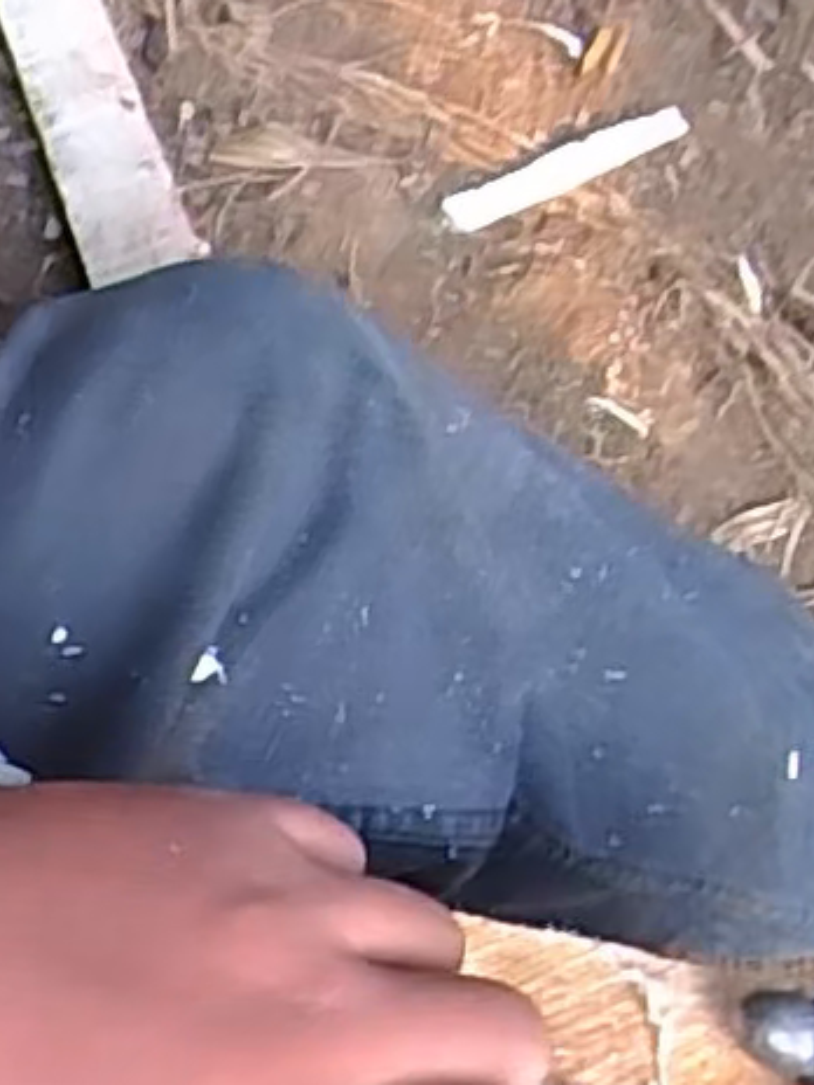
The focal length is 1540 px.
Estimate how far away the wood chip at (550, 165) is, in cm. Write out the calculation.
Edges: (445, 224), (681, 113)
Actual span ≈ 14.1 cm
Apparent span = √((681 − 445)² + (224 − 113)²) = 261 px
Distance = focal length × actual span / apparent span = 1540 × 14.1 / 261 = 83.2 cm
